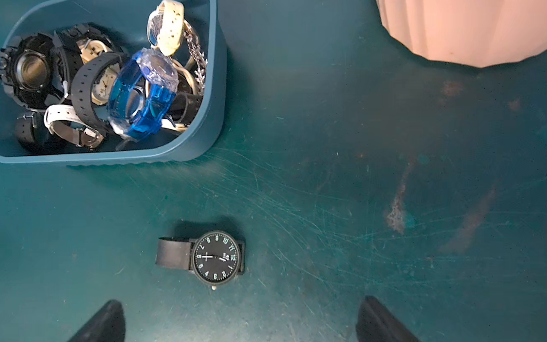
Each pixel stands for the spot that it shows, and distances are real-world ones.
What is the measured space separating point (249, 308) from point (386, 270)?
0.109m

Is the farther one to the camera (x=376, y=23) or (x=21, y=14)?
(x=21, y=14)

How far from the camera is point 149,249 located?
0.838 feet

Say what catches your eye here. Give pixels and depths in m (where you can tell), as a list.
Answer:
- watch [210,257]: 0.229 m
- box [101,158]

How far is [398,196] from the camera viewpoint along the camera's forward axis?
0.237 metres

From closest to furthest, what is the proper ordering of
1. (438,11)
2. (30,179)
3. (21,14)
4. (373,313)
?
(373,313), (438,11), (30,179), (21,14)

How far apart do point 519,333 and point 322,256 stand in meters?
0.125

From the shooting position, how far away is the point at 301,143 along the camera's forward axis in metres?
0.257

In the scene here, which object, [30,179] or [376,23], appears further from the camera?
[30,179]

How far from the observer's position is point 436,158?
24.0 cm

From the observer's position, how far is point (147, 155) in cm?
20.3

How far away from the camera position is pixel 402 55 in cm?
26.2

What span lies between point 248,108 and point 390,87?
0.125 m

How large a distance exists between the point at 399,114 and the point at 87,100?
0.862 feet

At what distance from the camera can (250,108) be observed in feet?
0.893

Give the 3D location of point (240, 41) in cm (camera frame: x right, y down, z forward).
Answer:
(-3.6, -12.7, 29.0)

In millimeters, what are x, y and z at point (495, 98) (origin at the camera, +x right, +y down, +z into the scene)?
(168, -52, 243)

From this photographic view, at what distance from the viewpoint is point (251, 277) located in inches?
9.38
